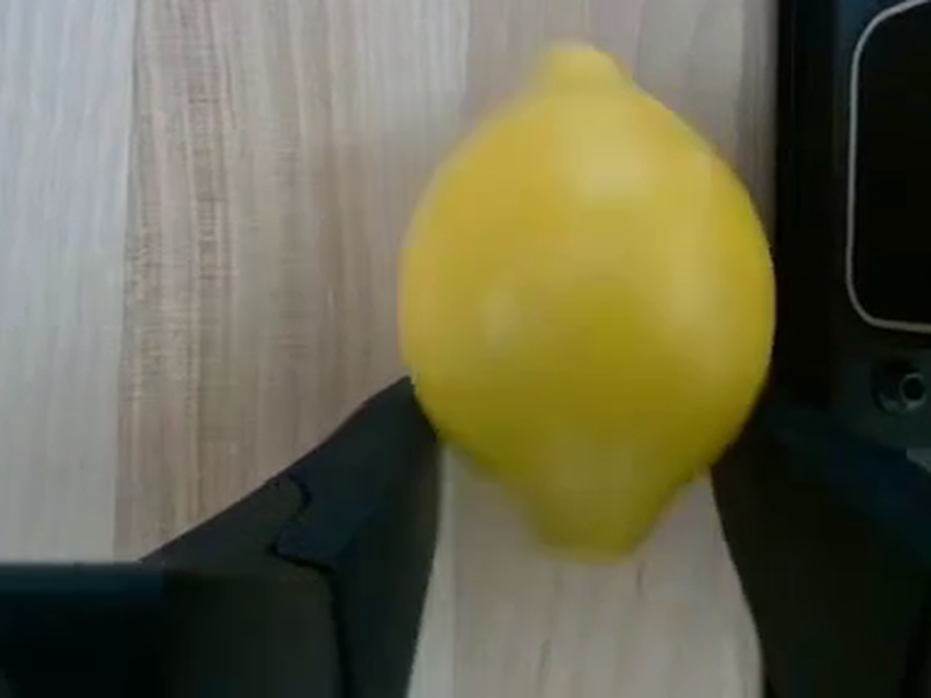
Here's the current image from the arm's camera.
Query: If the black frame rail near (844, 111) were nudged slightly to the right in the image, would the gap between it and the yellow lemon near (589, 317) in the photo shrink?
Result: no
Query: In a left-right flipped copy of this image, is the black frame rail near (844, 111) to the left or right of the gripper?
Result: left
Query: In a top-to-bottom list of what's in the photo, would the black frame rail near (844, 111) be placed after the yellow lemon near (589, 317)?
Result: no
